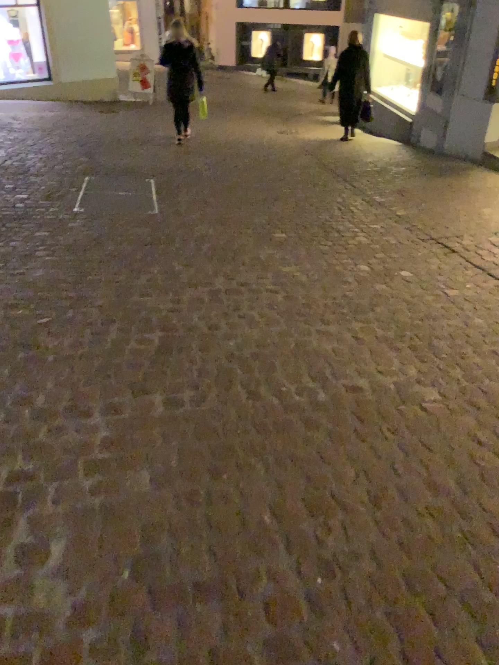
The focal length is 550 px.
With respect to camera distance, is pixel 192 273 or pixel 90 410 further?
pixel 192 273

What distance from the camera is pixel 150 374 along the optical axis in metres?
2.30

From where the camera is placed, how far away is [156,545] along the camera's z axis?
4.97 ft

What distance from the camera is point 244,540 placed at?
1541 millimetres

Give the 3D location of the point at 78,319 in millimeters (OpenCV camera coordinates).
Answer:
(-833, -28, 2684)

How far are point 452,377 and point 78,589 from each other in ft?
5.77

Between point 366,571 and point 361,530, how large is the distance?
15 centimetres

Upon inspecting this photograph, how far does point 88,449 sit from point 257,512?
617mm

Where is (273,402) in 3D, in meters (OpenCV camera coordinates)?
(0.10, 0.31, 2.17)

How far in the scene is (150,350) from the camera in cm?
247

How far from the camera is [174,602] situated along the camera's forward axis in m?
1.37

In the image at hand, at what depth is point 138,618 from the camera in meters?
1.32

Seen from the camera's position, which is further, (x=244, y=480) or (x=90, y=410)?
(x=90, y=410)

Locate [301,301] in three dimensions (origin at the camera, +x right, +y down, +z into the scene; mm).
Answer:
(293, -133, 3037)

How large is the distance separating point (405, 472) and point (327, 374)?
0.63 m

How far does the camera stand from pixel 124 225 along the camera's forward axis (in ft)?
13.3

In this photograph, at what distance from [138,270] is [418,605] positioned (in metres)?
2.44

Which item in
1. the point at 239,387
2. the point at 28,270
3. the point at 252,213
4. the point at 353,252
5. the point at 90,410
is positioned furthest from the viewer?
the point at 252,213

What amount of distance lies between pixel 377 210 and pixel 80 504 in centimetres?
396

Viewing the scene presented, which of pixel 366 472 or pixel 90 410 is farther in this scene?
pixel 90 410

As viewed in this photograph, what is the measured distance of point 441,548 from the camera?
61.8 inches

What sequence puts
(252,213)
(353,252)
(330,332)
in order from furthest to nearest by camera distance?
(252,213), (353,252), (330,332)

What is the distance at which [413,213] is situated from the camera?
16.1 feet
